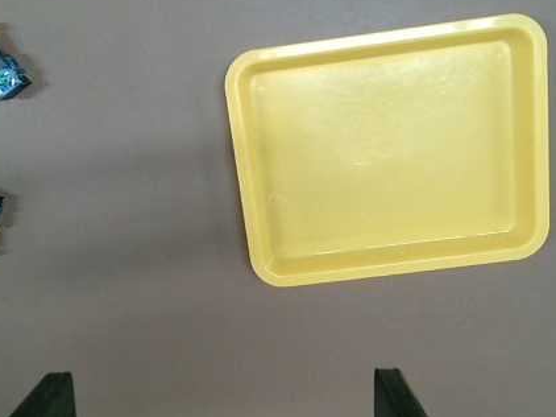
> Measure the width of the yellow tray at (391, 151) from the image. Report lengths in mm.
I'd say 331 mm.
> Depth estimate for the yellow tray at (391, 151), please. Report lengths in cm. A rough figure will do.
57 cm.
